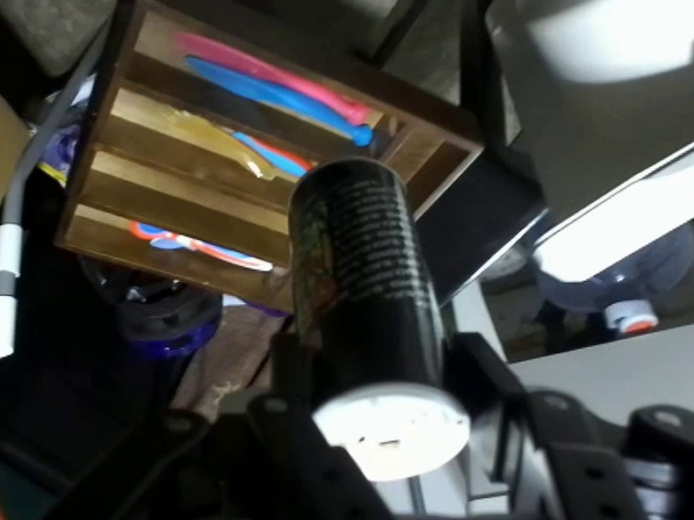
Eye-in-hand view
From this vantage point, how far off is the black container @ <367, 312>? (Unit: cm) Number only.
15.9
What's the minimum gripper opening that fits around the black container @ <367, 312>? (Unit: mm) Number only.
37
